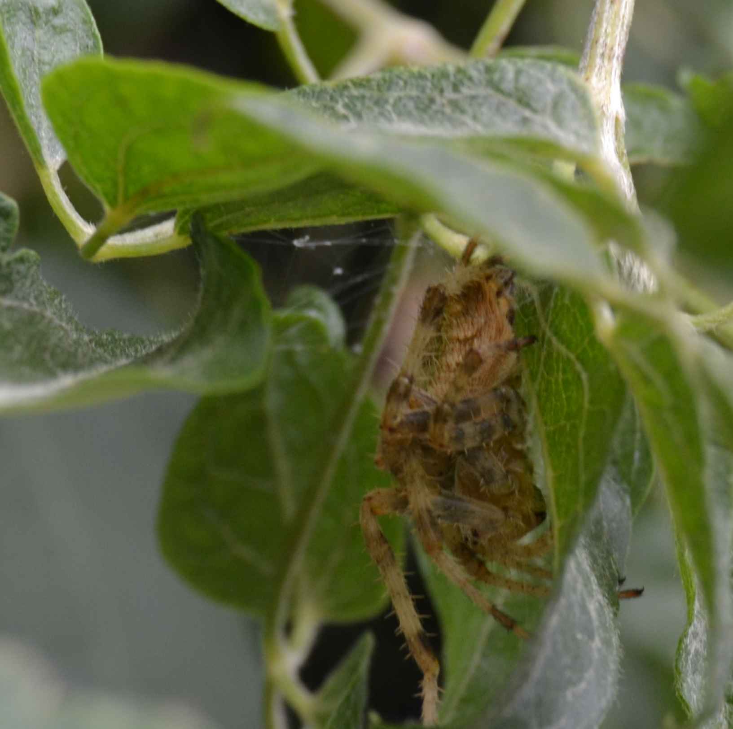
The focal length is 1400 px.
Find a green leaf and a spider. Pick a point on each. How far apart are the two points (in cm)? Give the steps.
Green leaf: at (423, 117), depth: about 7.2 cm
Spider: at (459, 456), depth: about 9.3 cm
Offset across the image: about 1.9 cm
Depth offset = 9.3 - 7.2 = 2.1 cm
Straight-line distance = sqrt(offset across the image^2 + depth offset^2) = sqrt(1.9^2 + 2.1^2) = 2.8 cm
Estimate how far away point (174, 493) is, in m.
0.110
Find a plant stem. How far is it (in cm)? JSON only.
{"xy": [444, 235], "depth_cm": 8.7}
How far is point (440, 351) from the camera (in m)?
0.093
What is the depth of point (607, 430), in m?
0.070
